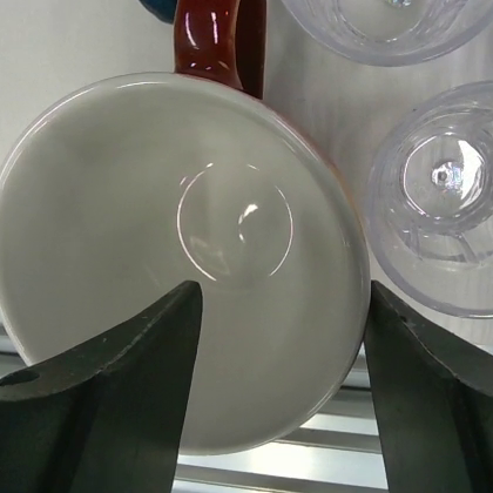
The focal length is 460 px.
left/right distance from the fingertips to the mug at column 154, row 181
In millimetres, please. 46 mm to the left
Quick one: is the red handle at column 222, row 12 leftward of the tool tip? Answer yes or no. yes
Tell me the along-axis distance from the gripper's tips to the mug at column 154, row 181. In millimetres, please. 40 mm
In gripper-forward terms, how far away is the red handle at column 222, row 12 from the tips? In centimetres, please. 3.7 cm
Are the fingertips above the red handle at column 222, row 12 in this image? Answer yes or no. no
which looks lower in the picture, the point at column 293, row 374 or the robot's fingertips the point at column 293, row 374
